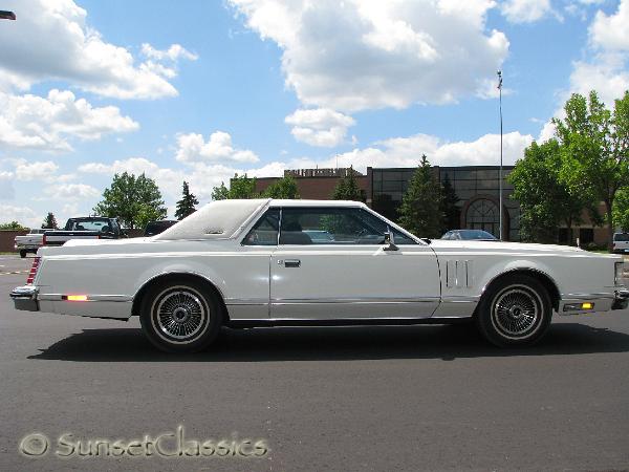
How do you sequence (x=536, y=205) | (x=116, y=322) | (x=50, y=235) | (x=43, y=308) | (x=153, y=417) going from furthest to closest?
(x=536, y=205) → (x=50, y=235) → (x=116, y=322) → (x=43, y=308) → (x=153, y=417)

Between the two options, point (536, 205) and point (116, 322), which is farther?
point (536, 205)

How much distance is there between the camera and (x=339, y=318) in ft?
20.5

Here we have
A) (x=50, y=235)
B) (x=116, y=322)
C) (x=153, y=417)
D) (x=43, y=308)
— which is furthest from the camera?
(x=50, y=235)

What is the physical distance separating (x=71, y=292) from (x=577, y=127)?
107 feet

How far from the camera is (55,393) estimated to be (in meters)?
4.81

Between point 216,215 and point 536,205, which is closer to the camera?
point 216,215

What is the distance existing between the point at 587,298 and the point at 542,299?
0.52 meters

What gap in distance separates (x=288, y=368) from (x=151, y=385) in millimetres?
1271

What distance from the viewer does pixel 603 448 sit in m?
3.61

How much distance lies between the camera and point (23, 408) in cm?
440

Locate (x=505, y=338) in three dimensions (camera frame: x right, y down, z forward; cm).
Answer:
(204, 109, 652)

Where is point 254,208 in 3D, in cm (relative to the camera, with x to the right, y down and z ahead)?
(-66, -30, 668)

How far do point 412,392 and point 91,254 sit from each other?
11.7 feet

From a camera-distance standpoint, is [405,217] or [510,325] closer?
[510,325]

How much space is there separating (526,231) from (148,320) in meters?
57.9

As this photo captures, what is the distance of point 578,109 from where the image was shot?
33125 millimetres

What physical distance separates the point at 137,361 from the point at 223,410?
6.48 ft

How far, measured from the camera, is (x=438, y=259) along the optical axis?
6395mm

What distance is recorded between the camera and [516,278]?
652 centimetres

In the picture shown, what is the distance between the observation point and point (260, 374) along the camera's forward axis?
5.45 m

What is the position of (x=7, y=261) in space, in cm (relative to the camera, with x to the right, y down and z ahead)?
(-1594, 134, 3184)

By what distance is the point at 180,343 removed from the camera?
20.5ft
